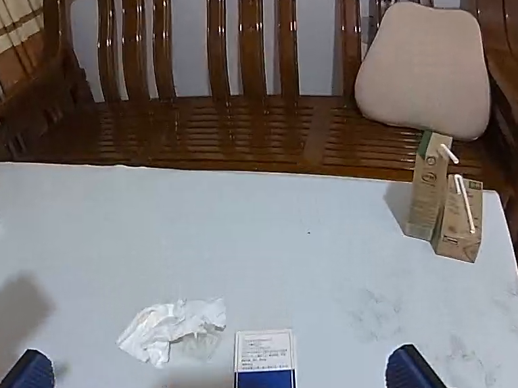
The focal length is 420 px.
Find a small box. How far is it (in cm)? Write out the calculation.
Location: (262, 353)
Edges: (234, 368), (294, 365)
Size in pixels = √((294 - 234)² + (368 - 365)²) = 60 px
Actual size ≈ 5.8 cm
Depth = focal length · actual size / size in pixels = 420 · 5.8 / 60 = 40.6 cm
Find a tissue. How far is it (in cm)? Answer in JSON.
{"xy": [183, 329], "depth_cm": 41.7}
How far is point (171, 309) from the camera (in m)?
0.453
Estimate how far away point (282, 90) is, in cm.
133.6
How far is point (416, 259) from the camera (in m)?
0.473
